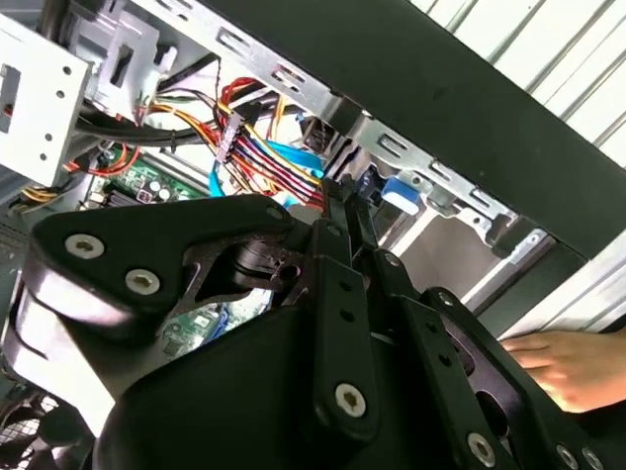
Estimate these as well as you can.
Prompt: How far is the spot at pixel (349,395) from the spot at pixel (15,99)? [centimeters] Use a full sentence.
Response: The 3D distance between the spot at pixel (349,395) and the spot at pixel (15,99) comes to 17.5 cm.

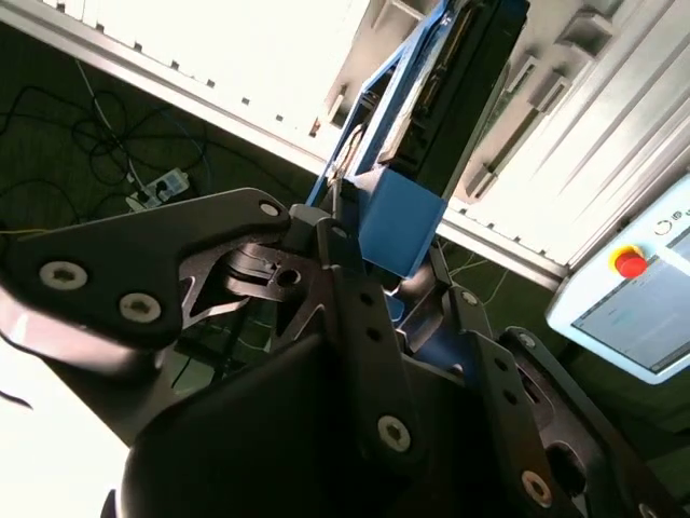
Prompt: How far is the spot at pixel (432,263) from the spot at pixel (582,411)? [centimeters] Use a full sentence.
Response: The 3D distance between the spot at pixel (432,263) and the spot at pixel (582,411) comes to 5.8 cm.

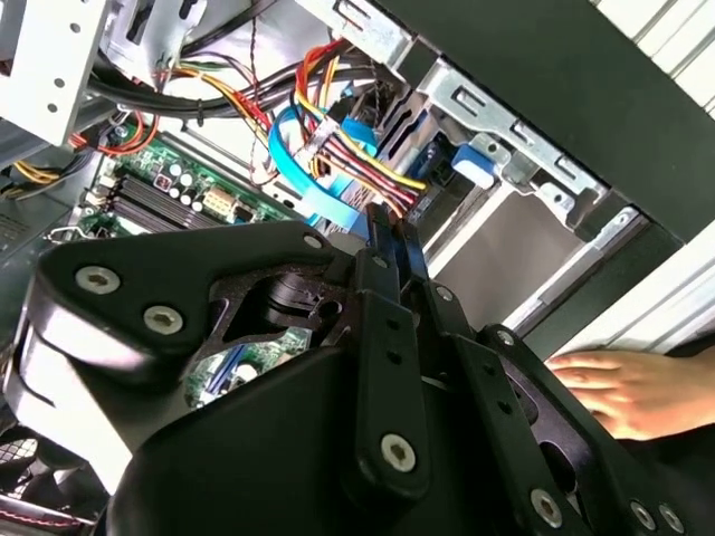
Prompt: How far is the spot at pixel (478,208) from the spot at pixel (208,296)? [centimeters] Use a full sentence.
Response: The 3D distance between the spot at pixel (478,208) and the spot at pixel (208,296) comes to 13.9 cm.

